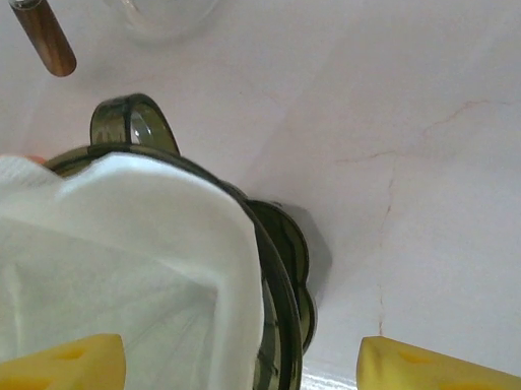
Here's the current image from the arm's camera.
Gripper fingertips — closer to the paper cone near [106, 253] or the dripper near [283, 314]?
the dripper
